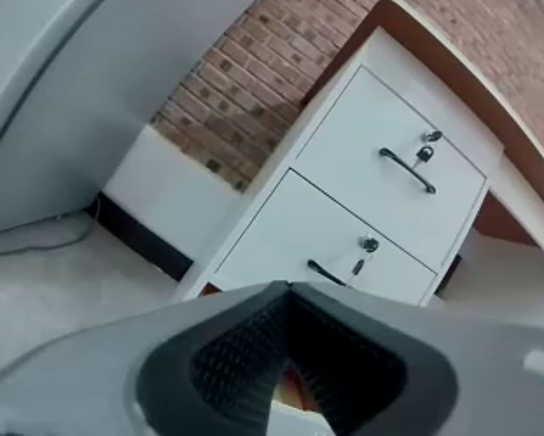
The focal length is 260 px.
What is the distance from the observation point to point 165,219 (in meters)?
0.82

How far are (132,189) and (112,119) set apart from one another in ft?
0.96

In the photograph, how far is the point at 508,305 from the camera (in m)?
0.65

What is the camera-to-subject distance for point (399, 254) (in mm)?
380

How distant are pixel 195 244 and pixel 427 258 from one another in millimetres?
667

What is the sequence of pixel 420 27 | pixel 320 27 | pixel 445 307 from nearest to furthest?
pixel 420 27
pixel 320 27
pixel 445 307

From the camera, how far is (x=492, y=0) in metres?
0.85

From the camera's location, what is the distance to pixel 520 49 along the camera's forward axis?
3.011 ft

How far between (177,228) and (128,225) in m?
0.16

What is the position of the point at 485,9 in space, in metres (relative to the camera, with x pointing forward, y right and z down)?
(0.852, 1.140, -1.030)

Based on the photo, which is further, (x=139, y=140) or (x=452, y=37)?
(x=452, y=37)

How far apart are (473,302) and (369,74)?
0.87 m

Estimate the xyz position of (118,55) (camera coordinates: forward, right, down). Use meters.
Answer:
(0.378, -0.284, -0.276)

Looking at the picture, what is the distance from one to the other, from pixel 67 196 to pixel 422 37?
82.9cm

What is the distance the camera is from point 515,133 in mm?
329

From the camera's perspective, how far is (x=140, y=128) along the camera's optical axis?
0.73 meters

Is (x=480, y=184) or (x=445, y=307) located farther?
(x=445, y=307)

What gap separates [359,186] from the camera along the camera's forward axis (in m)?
0.35

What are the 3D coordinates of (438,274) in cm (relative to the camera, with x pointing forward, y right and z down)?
(39.5, 26.6, 10.2)

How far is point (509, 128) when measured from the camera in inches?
12.88

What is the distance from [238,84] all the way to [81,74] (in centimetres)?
56.3

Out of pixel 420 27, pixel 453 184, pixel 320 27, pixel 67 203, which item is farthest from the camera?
pixel 320 27
